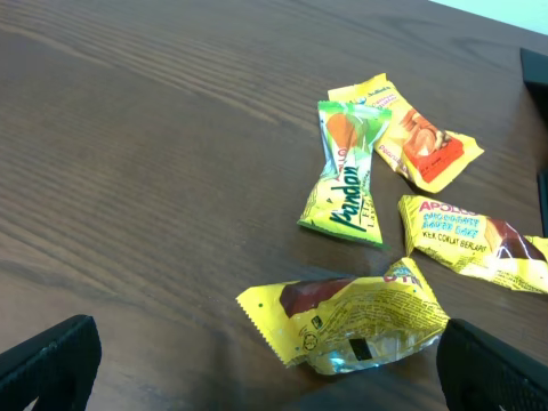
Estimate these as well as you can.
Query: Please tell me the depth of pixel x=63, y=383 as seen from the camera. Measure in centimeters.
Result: 8.0
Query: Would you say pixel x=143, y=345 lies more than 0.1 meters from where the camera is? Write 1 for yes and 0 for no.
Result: 1
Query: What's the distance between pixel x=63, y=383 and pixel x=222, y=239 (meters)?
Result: 0.160
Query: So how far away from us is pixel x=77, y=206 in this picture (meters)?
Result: 0.237
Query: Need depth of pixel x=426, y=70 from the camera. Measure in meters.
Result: 0.400
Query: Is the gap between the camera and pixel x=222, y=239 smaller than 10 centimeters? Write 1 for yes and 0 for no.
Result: 0
